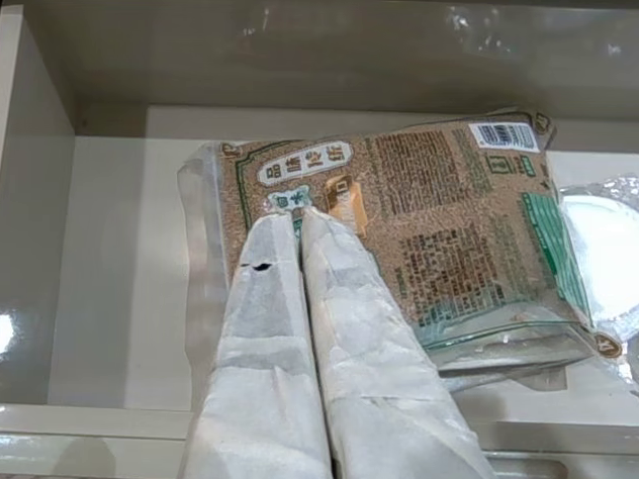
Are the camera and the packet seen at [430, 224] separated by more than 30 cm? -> Yes
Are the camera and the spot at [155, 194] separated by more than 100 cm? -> No
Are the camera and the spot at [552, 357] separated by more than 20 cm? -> Yes
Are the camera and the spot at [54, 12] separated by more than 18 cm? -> Yes
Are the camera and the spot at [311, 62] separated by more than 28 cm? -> Yes
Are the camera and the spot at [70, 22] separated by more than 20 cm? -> Yes
